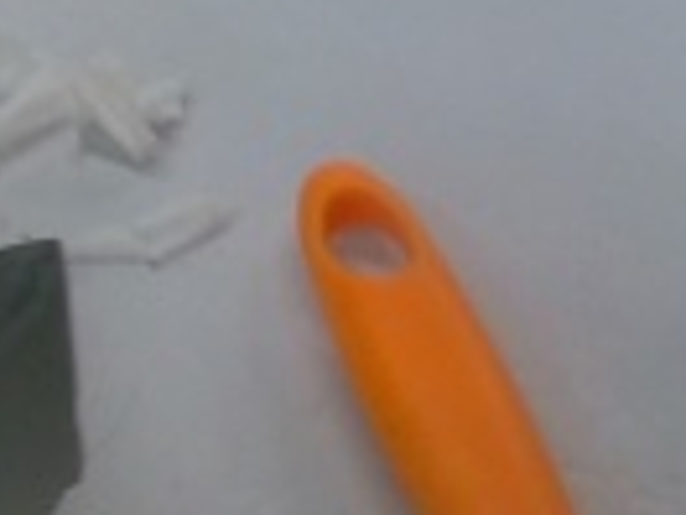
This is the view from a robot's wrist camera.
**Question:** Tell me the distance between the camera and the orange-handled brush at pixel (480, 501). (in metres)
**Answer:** 0.175

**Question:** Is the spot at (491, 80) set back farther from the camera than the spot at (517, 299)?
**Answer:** Yes

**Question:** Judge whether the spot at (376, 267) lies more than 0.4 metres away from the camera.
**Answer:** No

